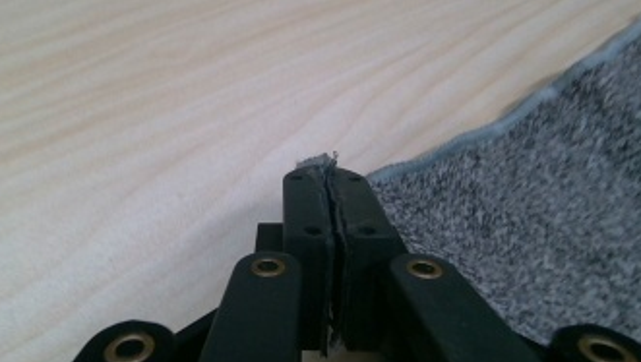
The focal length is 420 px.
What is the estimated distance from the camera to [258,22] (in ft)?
0.635

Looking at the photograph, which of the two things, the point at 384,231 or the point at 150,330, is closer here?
the point at 150,330

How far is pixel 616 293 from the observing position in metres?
0.143

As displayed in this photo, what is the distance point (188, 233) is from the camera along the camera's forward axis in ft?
0.453

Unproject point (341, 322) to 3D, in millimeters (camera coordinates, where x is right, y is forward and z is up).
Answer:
(4, 85, -29)

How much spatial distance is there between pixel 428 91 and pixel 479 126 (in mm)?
26

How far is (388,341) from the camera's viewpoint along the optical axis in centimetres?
8.2

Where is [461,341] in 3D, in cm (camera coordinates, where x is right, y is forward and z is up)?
(1.9, 5.9, -2.2)

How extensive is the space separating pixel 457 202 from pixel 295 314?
112 millimetres

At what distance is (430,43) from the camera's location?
205 millimetres

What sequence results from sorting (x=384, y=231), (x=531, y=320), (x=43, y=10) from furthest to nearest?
(x=43, y=10) → (x=531, y=320) → (x=384, y=231)

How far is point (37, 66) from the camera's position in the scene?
0.528ft

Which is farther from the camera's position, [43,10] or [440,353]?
[43,10]

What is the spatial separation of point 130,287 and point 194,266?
0.067ft

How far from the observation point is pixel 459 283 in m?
0.073

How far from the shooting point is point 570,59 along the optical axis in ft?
0.710

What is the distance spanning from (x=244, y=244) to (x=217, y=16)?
113mm
